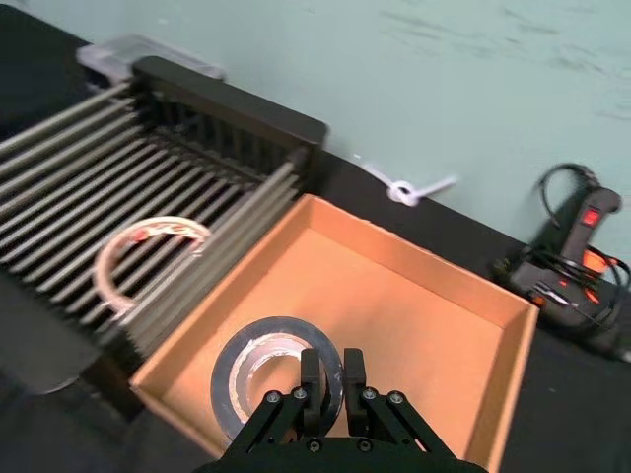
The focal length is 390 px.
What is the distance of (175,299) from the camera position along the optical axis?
239 mm

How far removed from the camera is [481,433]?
0.244 metres

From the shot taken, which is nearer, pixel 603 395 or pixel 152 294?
pixel 152 294

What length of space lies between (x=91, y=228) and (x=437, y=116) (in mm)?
322

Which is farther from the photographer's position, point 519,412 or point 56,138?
point 56,138

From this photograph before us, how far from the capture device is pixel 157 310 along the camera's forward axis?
227 millimetres

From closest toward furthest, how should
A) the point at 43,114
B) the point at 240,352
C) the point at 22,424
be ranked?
the point at 240,352, the point at 22,424, the point at 43,114

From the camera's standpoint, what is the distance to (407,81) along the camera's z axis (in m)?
0.339

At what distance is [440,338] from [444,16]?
0.809 feet

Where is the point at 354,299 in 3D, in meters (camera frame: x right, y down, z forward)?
(0.030, 0.047, 0.320)

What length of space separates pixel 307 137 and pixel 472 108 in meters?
0.140

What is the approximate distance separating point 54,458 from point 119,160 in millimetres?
276

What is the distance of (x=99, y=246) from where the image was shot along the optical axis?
1.047 ft

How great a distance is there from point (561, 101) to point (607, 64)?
0.033m

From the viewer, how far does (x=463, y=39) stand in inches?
11.51

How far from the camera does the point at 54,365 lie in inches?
7.10

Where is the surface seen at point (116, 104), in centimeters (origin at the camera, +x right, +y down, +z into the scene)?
(-19.4, -13.3, 37.2)

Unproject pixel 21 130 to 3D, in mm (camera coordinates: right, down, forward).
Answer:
(-336, -127, 435)

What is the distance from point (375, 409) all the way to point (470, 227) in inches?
11.08

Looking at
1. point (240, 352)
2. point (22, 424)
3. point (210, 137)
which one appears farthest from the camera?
point (210, 137)

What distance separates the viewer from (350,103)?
38.9 centimetres

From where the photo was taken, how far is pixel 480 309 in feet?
1.028

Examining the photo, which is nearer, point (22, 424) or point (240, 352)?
point (240, 352)
